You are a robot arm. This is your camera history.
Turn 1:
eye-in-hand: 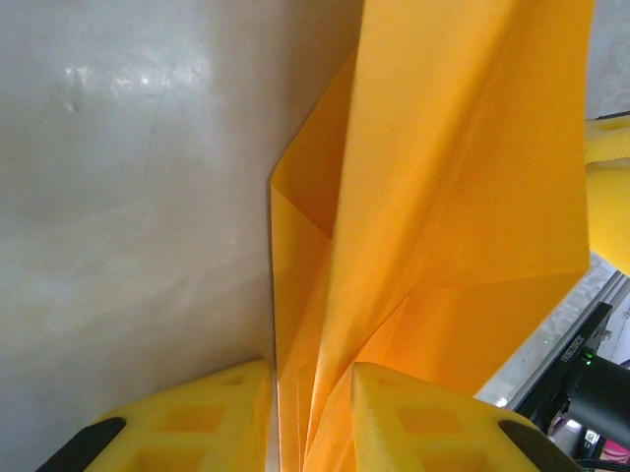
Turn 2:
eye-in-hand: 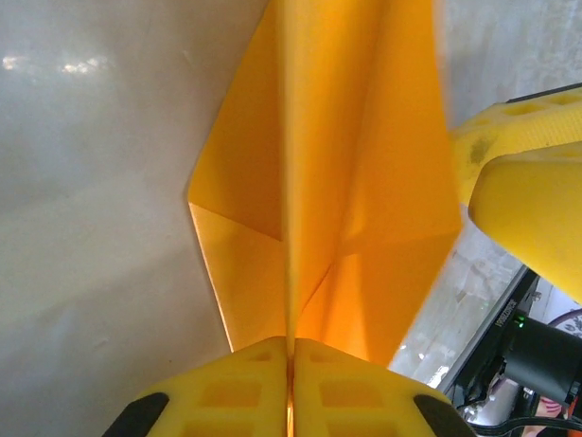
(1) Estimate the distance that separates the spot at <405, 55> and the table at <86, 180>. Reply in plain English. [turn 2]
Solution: Measured point to point, the spot at <405, 55> and the table at <86, 180> are 3.0 inches apart.
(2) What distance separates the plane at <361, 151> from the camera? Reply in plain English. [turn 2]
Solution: The camera's distance to the plane at <361, 151> comes out to 3.8 inches.
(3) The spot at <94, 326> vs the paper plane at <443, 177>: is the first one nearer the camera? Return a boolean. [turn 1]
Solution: True
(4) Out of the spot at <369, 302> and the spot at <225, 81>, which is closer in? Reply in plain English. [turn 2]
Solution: Comparing the spot at <369, 302> with the spot at <225, 81>, the nearer to the camera is the spot at <225, 81>.
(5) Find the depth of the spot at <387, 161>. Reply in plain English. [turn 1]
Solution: As far as I can tell, the spot at <387, 161> is 2.9 inches from the camera.
